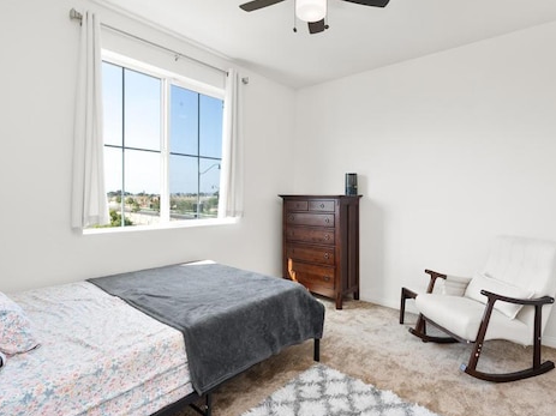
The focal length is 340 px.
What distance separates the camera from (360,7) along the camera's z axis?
247 cm

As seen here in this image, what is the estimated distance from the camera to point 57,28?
98.6 inches

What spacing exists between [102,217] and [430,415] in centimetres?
256

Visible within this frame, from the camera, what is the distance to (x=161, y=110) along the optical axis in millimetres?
3269

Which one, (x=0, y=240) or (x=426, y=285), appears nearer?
(x=0, y=240)

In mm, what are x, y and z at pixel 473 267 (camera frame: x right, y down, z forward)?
(1841, 560, 3043)

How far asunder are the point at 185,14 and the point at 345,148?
7.10ft

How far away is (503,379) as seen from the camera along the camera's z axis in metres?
2.12

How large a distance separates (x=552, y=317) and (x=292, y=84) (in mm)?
3643

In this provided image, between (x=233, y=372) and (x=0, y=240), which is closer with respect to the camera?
(x=233, y=372)

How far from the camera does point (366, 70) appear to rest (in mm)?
3735

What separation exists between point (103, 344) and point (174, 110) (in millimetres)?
2364

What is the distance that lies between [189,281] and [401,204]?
2274mm

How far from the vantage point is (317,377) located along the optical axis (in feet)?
7.46

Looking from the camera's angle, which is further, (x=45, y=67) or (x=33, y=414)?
(x=45, y=67)

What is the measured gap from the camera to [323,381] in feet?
7.26

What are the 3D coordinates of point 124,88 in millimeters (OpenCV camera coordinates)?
(-1319, -1047, 3022)

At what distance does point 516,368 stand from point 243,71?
3.71 meters

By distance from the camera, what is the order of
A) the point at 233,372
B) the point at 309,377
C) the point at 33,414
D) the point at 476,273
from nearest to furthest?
the point at 33,414 < the point at 233,372 < the point at 309,377 < the point at 476,273

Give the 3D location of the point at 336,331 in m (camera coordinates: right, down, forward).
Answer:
(0.54, 1.11, 3.05)

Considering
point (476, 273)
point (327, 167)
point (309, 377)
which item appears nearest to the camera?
point (309, 377)

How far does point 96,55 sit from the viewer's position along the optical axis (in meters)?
2.61

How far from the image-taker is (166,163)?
3.29 metres
